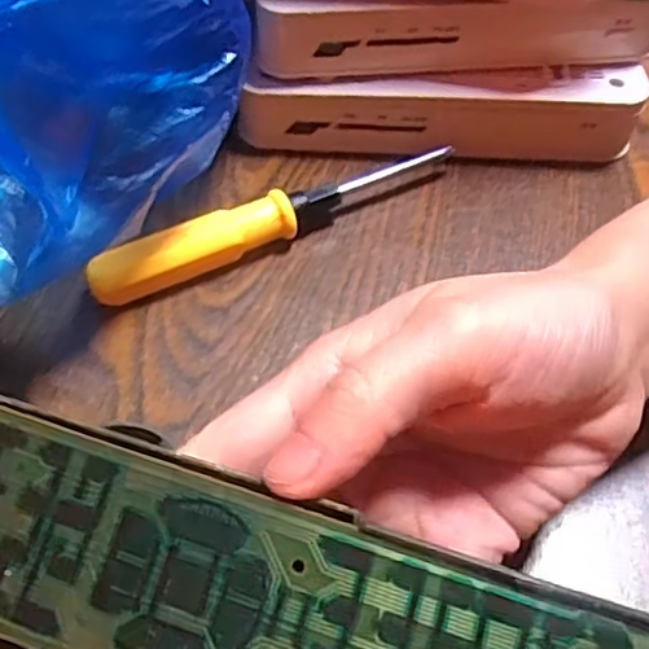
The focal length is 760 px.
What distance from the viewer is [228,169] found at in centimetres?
33.0

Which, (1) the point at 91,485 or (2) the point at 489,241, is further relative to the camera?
(2) the point at 489,241

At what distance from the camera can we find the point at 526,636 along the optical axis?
15.0 centimetres

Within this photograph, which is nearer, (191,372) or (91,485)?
(91,485)

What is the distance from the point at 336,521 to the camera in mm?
157

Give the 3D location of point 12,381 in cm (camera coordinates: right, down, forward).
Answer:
(-10.8, 1.9, 26.3)

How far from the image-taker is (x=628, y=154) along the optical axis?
1.096 ft

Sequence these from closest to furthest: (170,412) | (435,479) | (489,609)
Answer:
(489,609) < (435,479) < (170,412)

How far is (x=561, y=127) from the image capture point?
32.0 centimetres

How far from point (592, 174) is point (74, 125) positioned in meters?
0.222

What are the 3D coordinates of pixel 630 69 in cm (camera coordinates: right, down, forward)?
(13.1, -11.0, 31.8)

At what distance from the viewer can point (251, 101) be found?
1.051 feet

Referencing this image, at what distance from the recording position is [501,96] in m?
0.308

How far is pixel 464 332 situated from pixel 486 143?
7.46 inches

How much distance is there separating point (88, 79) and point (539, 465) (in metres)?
0.167

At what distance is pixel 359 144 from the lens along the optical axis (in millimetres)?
332

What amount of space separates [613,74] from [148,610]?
279 millimetres

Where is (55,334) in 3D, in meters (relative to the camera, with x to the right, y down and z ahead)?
(-0.099, 0.003, 0.279)

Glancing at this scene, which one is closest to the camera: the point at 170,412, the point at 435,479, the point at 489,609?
the point at 489,609

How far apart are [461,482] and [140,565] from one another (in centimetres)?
7.9

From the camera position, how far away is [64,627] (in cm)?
15.4

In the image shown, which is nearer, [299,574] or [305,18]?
[299,574]
